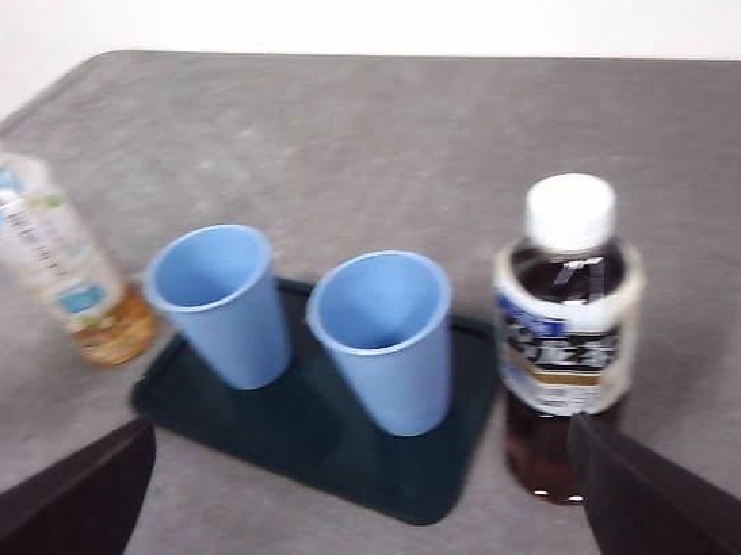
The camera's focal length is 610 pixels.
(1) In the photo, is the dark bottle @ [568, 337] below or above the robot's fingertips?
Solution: In the photo, the dark bottle @ [568, 337] is above the robot's fingertips.
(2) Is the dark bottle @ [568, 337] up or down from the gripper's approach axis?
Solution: The gripper should go down.
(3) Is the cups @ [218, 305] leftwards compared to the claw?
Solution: Yes.
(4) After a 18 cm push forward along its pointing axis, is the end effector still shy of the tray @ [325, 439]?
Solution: Yes.
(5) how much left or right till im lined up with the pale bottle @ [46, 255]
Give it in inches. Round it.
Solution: 9 in to the left, approximately.
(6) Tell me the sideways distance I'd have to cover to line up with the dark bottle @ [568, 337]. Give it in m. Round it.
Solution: That's 0.09 m to the right.
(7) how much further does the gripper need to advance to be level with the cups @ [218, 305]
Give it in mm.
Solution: Around 248 mm forward.
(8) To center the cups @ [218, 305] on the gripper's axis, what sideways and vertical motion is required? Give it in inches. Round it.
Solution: To line the gripper up with the cups @ [218, 305] in its own frame, it should move 4 in to the left and 3 in down.
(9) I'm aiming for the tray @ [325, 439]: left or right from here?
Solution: Left, that's it.
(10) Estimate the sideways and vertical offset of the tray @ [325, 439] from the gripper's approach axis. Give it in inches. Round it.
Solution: Shift 1 in to the left and 7 in down.
